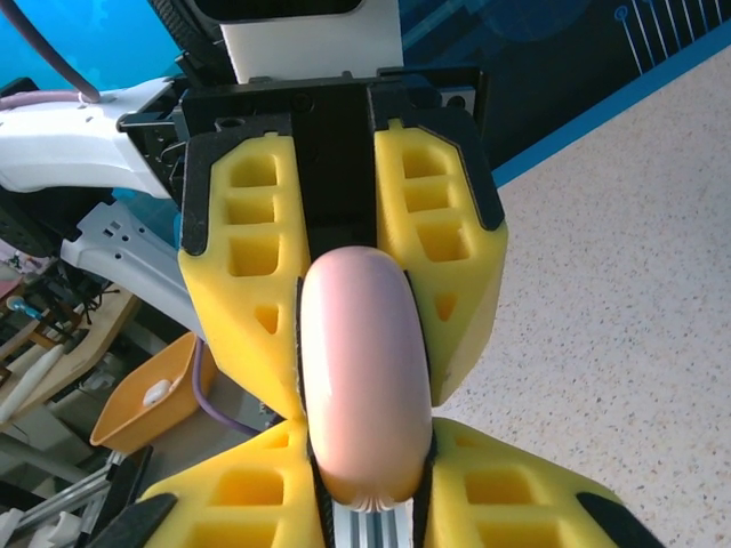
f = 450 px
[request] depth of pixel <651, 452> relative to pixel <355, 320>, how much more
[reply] 24.5 centimeters.
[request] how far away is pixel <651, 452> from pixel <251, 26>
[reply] 36.1 centimeters.
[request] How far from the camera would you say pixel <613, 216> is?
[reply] 49.0 centimeters.
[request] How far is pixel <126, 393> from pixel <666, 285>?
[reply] 91.5 centimeters.
